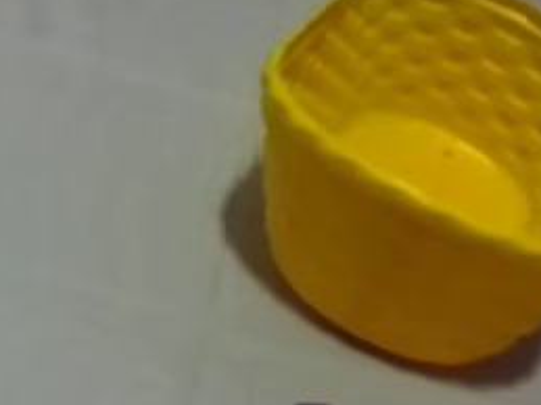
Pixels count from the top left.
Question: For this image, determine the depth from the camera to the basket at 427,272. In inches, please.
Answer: 12.9 in

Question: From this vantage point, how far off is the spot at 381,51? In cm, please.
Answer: 48.3 cm

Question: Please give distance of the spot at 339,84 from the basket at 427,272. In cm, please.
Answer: 16.8 cm

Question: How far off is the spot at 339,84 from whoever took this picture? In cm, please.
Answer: 46.3 cm

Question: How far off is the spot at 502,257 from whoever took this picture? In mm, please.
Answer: 308 mm

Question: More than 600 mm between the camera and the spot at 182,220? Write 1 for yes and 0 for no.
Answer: 0

